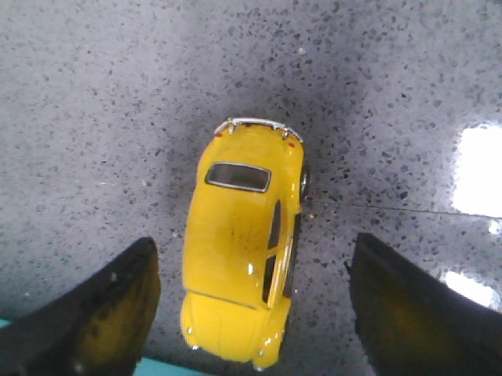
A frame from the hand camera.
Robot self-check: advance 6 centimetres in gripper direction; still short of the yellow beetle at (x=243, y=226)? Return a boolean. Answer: false
